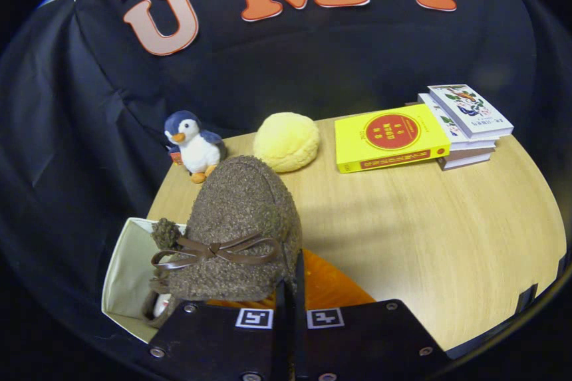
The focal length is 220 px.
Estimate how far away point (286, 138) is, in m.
0.484
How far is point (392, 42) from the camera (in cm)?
48.7
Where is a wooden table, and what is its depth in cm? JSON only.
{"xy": [446, 235], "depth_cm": 31.4}
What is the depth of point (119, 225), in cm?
69.3
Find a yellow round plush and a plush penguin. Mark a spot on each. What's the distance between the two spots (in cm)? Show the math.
Yellow round plush: at (286, 140), depth: about 48.4 cm
Plush penguin: at (193, 144), depth: about 55.8 cm
Gap in the image plane: about 26.1 cm
Depth gap = 55.8 - 48.4 = 7.4 cm
Total distance = sqrt(gap in the image plane^2 + depth gap^2) = sqrt(26.1^2 + 7.4^2) = 27.1 cm
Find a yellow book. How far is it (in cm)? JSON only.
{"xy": [390, 138], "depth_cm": 46.3}
